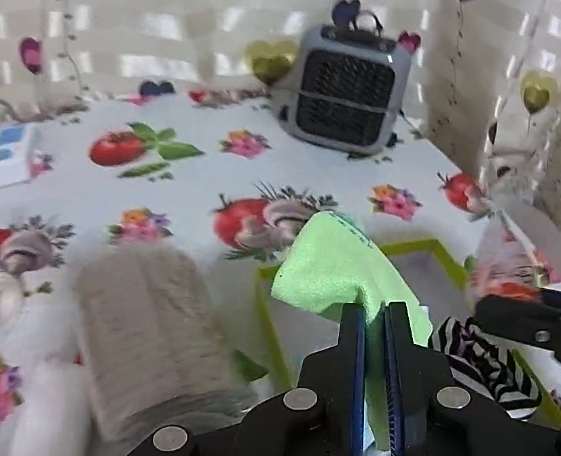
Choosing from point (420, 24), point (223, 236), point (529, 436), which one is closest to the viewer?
point (529, 436)

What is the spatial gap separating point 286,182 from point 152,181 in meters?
0.134

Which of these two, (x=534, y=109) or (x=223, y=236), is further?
(x=534, y=109)

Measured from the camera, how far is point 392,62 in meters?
0.379

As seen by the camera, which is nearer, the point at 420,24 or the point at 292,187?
the point at 292,187

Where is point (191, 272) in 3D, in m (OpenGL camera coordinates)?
(-0.057, -0.028, -0.259)

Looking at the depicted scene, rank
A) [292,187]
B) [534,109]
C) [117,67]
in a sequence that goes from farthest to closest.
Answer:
[534,109], [117,67], [292,187]

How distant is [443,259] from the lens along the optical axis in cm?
31.5

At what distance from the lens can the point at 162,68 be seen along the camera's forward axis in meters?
0.483

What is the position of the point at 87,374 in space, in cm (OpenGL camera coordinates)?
(-11.0, -8.0, -20.6)

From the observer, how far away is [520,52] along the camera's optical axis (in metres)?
0.447

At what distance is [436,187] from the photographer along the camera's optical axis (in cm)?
43.4

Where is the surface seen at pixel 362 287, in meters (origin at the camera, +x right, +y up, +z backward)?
(0.024, -0.018, -0.122)

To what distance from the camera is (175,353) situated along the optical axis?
19.9 cm

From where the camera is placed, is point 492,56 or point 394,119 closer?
point 394,119

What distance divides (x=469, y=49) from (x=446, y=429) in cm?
56.0

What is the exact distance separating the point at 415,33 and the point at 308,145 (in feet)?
0.844

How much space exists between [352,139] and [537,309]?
1.054ft

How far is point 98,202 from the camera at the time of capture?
36.5 centimetres

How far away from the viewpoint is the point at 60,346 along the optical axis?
258 mm

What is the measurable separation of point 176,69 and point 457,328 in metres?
0.437

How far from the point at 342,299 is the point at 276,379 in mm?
158

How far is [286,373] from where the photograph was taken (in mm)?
242
